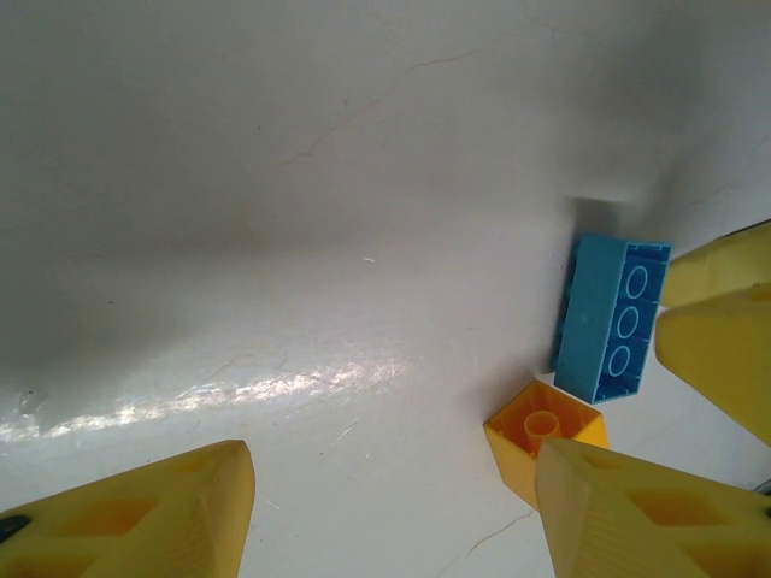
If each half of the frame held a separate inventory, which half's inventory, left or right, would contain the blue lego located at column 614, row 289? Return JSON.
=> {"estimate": "right"}
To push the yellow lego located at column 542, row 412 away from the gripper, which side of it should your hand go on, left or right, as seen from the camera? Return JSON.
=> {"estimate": "left"}
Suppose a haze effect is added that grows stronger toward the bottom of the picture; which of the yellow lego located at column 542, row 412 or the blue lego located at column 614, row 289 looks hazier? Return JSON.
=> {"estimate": "the yellow lego"}
